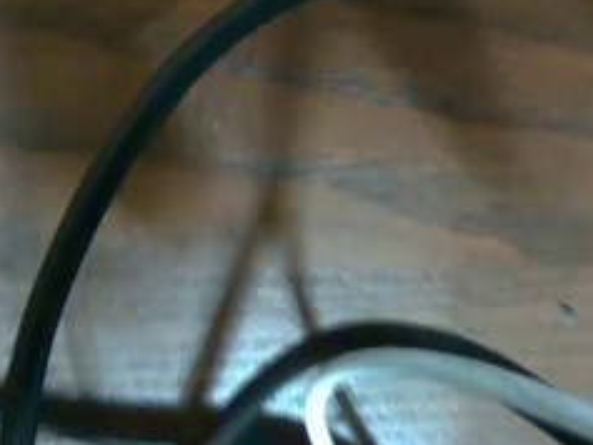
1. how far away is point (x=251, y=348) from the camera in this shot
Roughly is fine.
Roughly 139 mm
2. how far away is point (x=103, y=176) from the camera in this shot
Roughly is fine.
Roughly 128 mm
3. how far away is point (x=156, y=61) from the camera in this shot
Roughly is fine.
Roughly 126 mm
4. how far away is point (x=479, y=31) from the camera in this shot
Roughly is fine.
Roughly 128 mm
